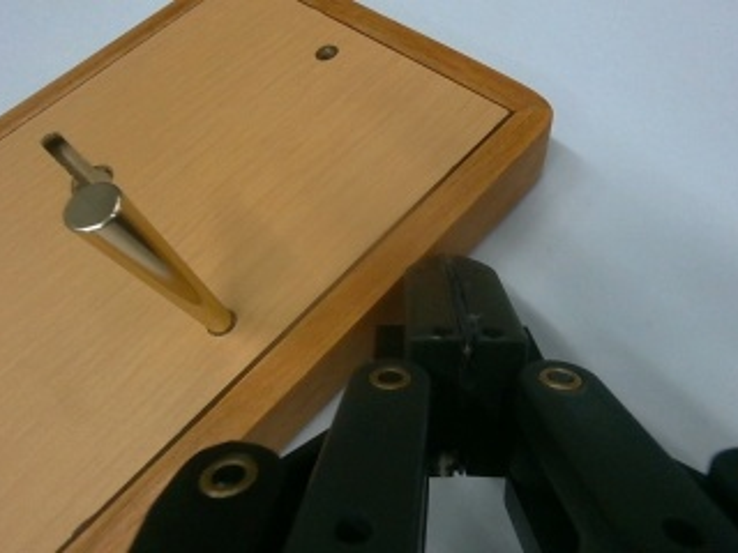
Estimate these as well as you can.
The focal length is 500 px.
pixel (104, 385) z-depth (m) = 0.101
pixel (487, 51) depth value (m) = 0.156
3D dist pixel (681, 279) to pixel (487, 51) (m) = 0.091
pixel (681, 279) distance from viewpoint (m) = 0.110
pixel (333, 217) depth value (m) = 0.111
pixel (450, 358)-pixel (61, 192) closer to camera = pixel (450, 358)
